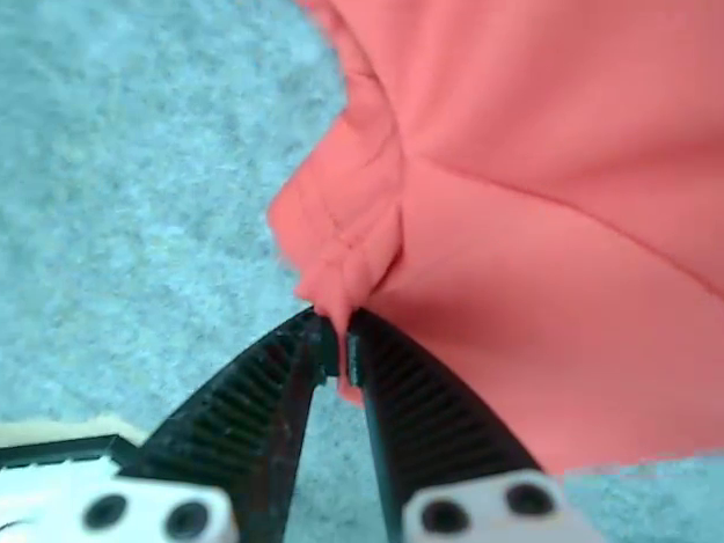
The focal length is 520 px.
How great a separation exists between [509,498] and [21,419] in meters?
0.181

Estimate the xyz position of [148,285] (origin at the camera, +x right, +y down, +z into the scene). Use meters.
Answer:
(-0.062, 0.004, 0.152)

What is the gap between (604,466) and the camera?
0.168 meters

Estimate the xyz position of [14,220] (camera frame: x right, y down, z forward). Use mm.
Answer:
(-96, -14, 144)

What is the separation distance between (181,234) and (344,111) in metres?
0.056

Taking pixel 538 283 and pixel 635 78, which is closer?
pixel 635 78

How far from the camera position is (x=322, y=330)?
128 millimetres

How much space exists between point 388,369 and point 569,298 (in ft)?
0.194

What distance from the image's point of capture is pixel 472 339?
0.492ft

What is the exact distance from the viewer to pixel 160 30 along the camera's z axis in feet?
0.377

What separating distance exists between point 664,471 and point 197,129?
0.176 meters

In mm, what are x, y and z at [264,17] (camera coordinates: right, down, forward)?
(-21, -54, 112)

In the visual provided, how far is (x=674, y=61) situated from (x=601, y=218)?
3.7cm

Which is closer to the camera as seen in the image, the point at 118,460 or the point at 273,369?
the point at 273,369

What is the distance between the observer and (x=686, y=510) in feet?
0.599

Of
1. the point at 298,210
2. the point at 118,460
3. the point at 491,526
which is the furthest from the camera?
the point at 118,460

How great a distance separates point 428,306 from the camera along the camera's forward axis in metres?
0.146

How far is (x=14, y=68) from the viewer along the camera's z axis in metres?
0.122

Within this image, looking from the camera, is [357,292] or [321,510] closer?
[357,292]

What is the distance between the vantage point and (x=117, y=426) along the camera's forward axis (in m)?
0.185

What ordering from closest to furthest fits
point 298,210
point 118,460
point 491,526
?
1. point 491,526
2. point 298,210
3. point 118,460

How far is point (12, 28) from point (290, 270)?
0.086 meters

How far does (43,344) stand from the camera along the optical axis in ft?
0.548
